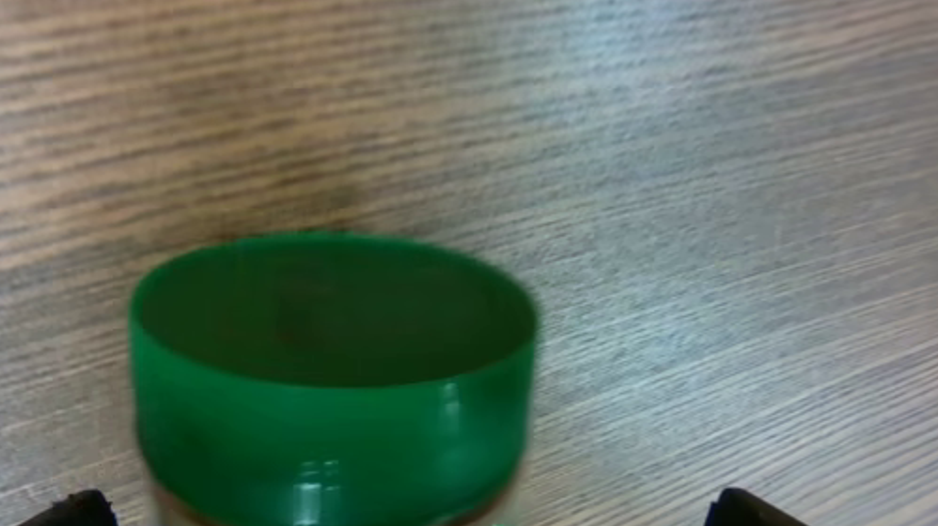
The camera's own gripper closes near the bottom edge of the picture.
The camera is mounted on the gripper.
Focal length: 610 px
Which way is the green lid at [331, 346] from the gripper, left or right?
left

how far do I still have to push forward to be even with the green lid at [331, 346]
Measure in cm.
1.0 centimeters.

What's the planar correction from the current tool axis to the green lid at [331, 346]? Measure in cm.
Left by 1.2 centimeters, then up by 2.6 centimeters.

